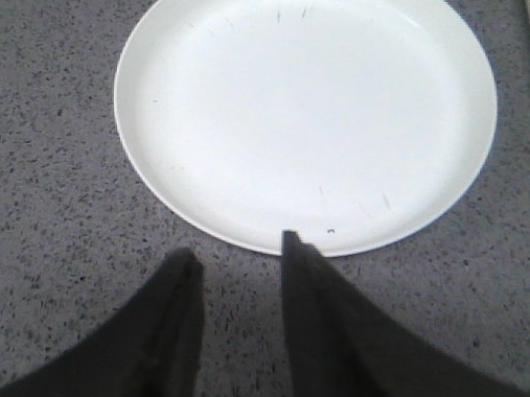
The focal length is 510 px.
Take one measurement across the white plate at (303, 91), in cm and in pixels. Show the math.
Actual size ≈ 18.1 cm
Edges: (114, 95), (496, 109)
Apparent size = √((496 - 114)² + (109 - 95)²) = 382 px
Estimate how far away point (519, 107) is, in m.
0.26
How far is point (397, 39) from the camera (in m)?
0.28
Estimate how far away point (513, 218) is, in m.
0.23
